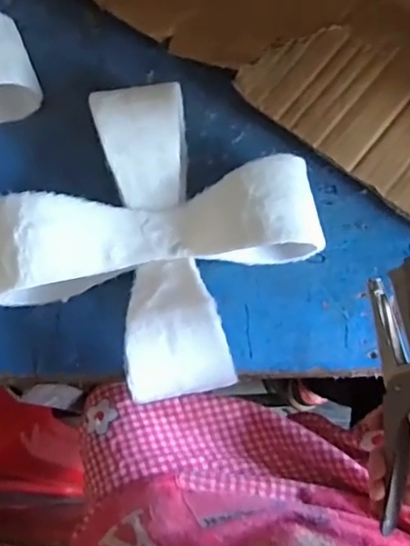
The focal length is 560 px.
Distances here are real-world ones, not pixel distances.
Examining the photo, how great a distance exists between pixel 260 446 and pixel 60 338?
23.5 cm

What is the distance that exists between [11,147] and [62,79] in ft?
0.275

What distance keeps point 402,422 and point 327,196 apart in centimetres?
22.5

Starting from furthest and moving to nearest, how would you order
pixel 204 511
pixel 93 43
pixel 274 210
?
pixel 93 43
pixel 204 511
pixel 274 210

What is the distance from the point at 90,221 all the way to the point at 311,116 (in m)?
0.222

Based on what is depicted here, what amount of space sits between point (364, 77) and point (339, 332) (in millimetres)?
245

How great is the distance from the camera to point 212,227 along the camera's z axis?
1.524ft

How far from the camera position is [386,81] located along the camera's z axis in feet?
1.740

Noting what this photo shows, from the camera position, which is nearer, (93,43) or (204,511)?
(204,511)

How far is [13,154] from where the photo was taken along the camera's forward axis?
0.549m

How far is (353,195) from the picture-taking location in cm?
50.8

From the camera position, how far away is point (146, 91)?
48.4cm

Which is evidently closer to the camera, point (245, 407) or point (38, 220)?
point (38, 220)

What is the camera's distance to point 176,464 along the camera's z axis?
55.1 centimetres

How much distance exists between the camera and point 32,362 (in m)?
0.488

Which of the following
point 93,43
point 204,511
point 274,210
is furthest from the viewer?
point 93,43

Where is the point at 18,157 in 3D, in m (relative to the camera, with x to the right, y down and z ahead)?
(-0.172, -0.106, 0.547)

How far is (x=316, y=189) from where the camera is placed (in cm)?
51.6

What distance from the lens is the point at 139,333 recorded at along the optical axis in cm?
41.7

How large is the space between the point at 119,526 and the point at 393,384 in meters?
0.277

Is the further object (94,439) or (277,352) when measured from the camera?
(94,439)

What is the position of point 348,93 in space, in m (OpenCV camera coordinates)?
(0.135, -0.167, 0.524)

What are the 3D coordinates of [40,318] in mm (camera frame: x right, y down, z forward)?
(-140, 40, 496)
